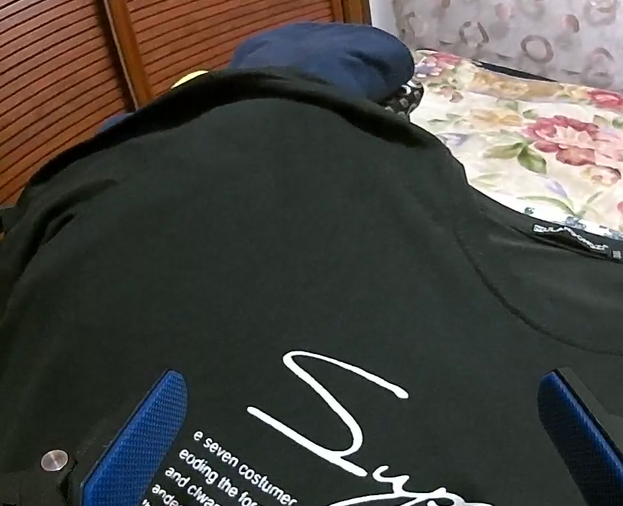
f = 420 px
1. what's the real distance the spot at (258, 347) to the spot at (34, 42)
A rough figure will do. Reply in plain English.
The segment joining the spot at (258, 347) and the spot at (34, 42) has a length of 33in.
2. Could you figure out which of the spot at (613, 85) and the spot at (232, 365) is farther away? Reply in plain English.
Between the spot at (613, 85) and the spot at (232, 365), the more distant from the lens is the spot at (613, 85).
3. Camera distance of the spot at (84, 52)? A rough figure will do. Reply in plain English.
From the viewpoint of this photo, the spot at (84, 52) is 29in away.
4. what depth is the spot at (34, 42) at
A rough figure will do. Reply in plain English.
Looking through the camera, the spot at (34, 42) is about 25in away.
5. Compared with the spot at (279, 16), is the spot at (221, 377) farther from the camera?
nope
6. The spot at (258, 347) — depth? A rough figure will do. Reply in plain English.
The camera is separated from the spot at (258, 347) by 8in.
